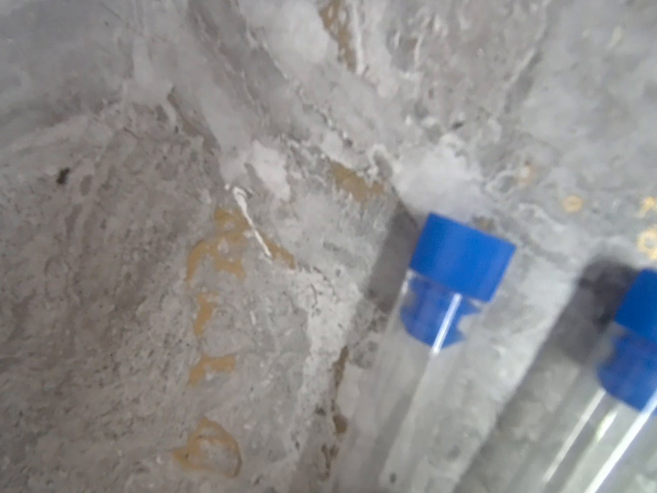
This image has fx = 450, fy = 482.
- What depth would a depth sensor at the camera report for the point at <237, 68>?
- 91 mm.
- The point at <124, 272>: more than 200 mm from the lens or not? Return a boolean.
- False
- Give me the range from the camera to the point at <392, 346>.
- 91 mm.
